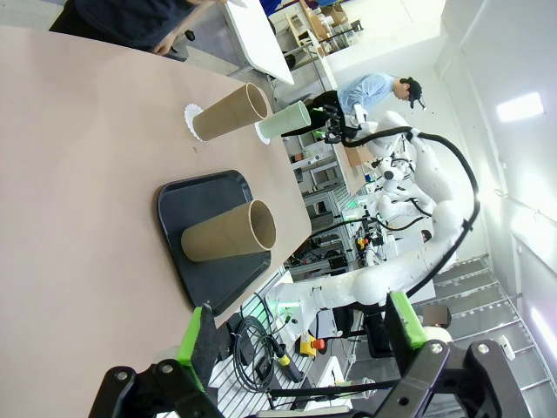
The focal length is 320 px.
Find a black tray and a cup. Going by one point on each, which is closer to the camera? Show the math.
Black tray: pixel (215, 282), depth ≈ 61.3 cm
Cup: pixel (240, 231), depth ≈ 48.9 cm
Compare the depths: 48.9 < 61.3
Closer: cup
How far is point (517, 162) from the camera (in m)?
3.234
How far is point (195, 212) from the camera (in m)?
0.616
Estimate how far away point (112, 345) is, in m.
0.371
